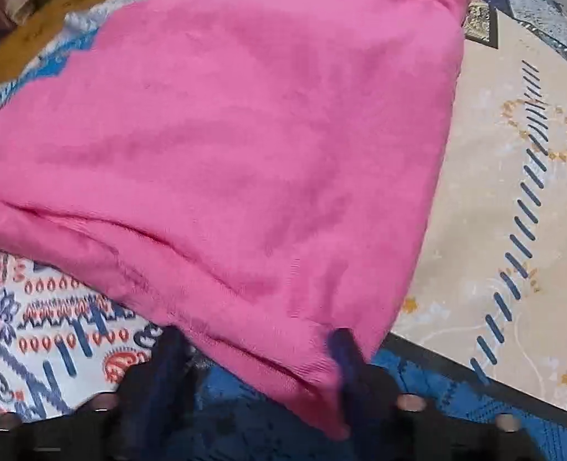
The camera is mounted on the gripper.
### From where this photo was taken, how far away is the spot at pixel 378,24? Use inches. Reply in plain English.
Depth: 7.0 inches.

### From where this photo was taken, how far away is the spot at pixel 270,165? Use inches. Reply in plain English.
Depth: 5.3 inches.

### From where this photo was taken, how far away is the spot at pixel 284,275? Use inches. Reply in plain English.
Depth: 4.6 inches.

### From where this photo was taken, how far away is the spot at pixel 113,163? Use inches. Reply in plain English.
Depth: 5.1 inches.

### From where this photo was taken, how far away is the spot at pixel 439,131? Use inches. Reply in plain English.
Depth: 5.8 inches.

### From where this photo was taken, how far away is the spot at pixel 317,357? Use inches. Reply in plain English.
Depth: 3.8 inches.

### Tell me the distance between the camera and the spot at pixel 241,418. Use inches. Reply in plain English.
Its depth is about 3.9 inches.

